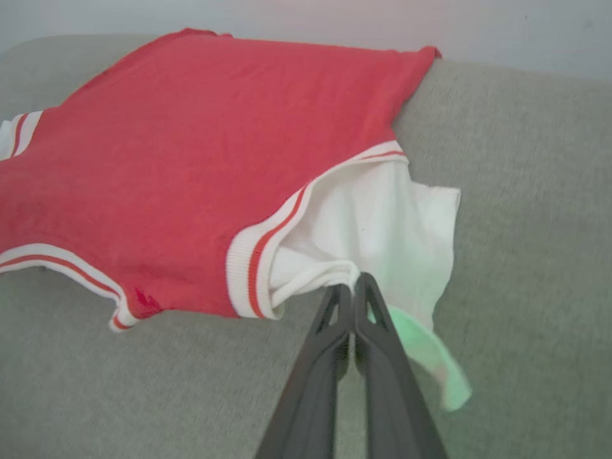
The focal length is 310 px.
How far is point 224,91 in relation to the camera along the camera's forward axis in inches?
12.55

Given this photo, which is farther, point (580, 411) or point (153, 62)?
point (153, 62)

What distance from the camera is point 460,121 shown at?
0.25 meters

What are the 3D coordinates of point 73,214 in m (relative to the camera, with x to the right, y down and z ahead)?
(-0.174, -0.011, 0.255)

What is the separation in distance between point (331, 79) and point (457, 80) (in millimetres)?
116

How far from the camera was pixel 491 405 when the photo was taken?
16.0cm

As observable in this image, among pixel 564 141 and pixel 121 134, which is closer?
pixel 564 141

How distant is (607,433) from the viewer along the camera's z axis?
5.50 inches

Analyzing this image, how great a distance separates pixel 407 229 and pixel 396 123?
0.12 meters

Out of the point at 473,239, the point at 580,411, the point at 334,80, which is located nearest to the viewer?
the point at 580,411

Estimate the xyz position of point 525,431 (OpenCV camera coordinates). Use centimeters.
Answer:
(11.5, 10.7, 15.0)

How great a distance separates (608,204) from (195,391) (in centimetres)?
30.7

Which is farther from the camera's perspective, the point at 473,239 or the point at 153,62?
the point at 153,62

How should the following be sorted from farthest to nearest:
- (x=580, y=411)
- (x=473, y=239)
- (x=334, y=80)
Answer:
(x=334, y=80), (x=473, y=239), (x=580, y=411)

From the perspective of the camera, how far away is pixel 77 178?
0.28 meters

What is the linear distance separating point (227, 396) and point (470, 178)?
0.23 metres

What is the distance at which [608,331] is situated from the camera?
0.16 metres

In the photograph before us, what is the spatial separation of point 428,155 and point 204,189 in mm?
177

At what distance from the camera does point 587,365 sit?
0.507 ft

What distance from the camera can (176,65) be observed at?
363mm

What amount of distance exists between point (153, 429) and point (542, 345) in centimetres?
24.9

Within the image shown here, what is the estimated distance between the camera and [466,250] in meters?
0.20

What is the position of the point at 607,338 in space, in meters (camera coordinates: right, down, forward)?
(0.172, 0.063, 0.157)
